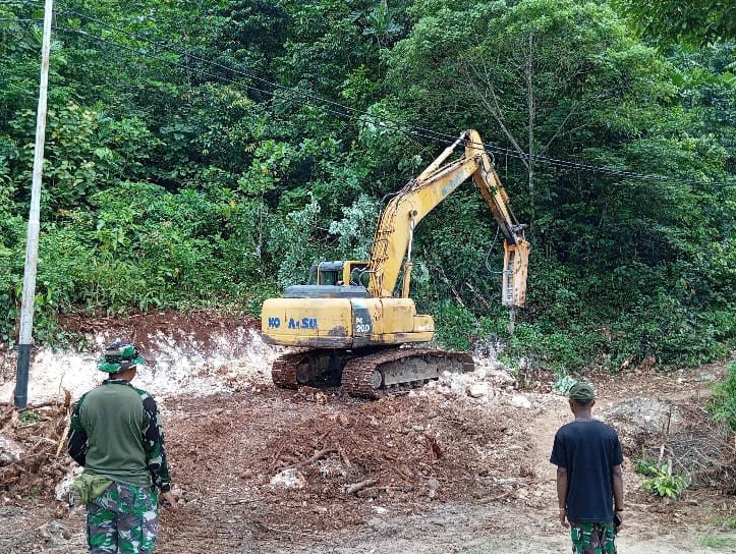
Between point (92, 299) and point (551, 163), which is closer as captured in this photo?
point (92, 299)

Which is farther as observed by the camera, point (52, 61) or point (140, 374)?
point (52, 61)

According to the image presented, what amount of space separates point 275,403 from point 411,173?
1003 cm

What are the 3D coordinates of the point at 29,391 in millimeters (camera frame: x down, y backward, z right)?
(1837, -11603, -5437)

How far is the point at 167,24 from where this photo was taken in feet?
76.0

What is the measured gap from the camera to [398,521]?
6740mm

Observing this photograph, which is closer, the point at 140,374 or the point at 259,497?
the point at 259,497

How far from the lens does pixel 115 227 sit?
53.8 ft

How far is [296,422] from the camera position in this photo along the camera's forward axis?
963cm

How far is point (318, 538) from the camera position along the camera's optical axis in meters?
6.28

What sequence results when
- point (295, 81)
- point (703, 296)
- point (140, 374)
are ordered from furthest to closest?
point (295, 81) > point (703, 296) > point (140, 374)

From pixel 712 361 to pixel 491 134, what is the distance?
7.61 meters

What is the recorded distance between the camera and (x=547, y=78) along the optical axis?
17820 millimetres

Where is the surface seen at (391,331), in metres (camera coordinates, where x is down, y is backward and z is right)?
(0.86, -11.54, 0.37)

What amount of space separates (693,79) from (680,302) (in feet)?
22.3

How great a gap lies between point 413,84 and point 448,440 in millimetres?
11807

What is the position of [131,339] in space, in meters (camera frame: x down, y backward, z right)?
(1.16, -13.45, -4.38)

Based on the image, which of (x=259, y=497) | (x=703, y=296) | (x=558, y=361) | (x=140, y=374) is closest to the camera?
(x=259, y=497)

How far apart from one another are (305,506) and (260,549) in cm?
115

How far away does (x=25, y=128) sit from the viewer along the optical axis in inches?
683

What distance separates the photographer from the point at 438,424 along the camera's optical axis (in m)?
9.64

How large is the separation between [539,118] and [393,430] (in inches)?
474

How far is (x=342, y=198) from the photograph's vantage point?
1985 centimetres
